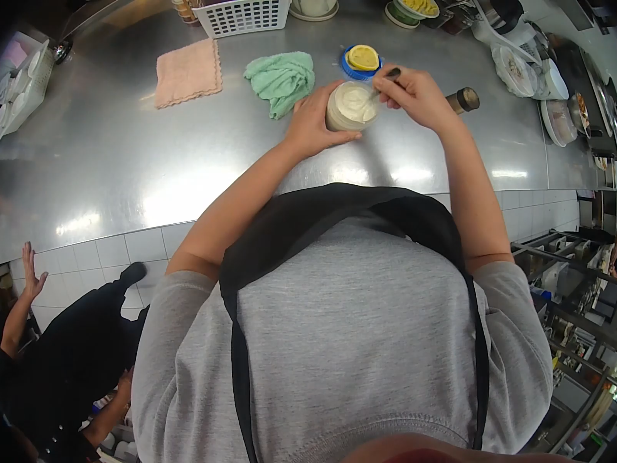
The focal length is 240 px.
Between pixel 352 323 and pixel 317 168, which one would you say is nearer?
pixel 352 323

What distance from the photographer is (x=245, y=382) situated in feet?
0.37

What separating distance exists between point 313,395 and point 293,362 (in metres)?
0.03

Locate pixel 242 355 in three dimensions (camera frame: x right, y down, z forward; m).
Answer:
(-0.040, 0.073, 0.123)

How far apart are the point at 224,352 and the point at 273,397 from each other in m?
0.04

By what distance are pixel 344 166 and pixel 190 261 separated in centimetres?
28.5

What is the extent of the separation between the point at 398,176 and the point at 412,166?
0.114 ft

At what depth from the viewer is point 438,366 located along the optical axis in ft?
0.40

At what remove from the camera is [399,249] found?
0.18 meters

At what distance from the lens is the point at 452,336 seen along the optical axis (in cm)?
13.2

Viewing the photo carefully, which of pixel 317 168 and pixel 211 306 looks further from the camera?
pixel 317 168

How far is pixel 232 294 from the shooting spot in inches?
5.86

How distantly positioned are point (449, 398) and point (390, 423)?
0.140 feet

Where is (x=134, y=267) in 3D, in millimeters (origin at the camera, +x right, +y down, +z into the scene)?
(-1080, 214, 1163)

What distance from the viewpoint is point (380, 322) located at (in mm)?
150

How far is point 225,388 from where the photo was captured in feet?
0.38

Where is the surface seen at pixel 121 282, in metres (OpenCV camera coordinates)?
(-1.217, 0.320, 1.154)

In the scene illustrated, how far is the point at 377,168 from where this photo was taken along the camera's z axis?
40.3 centimetres

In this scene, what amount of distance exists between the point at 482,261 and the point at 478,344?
0.16 metres

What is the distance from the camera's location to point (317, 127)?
321 millimetres
